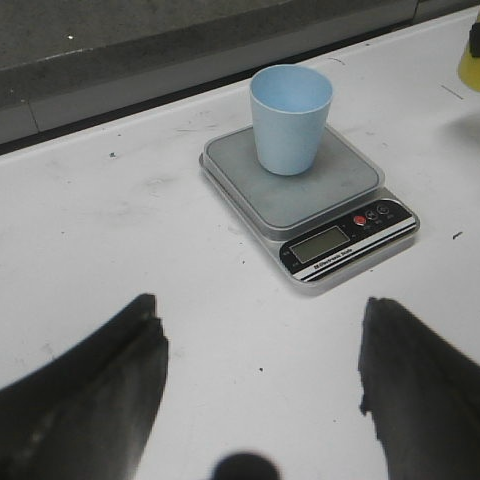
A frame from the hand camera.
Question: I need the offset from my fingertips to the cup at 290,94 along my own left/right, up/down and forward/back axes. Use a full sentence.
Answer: In gripper coordinates, the offset from the fingertips to the cup at 290,94 is 0.03 m right, 0.02 m up and 0.38 m forward.

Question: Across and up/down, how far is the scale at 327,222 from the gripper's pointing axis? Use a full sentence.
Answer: The alignment correction needed for the scale at 327,222 in the tool frame is 0.06 m right and 0.09 m down.

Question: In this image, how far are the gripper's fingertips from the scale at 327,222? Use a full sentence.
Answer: The separation between the fingertips and the scale measures 0.35 m.

